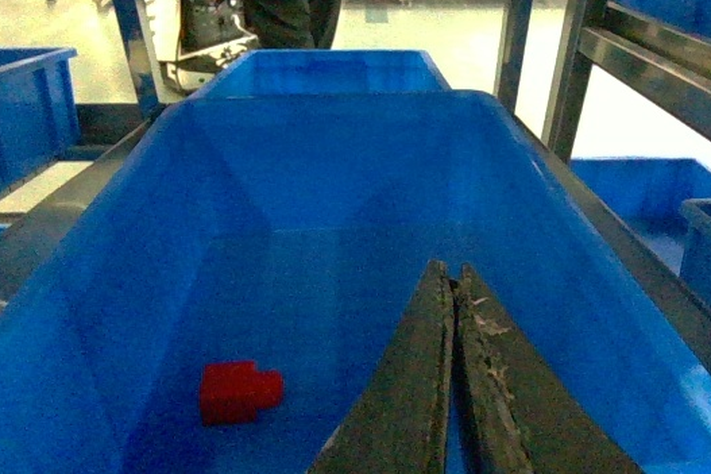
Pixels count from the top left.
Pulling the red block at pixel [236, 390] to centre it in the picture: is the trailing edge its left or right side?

Left

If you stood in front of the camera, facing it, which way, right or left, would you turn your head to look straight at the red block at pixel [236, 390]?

Right

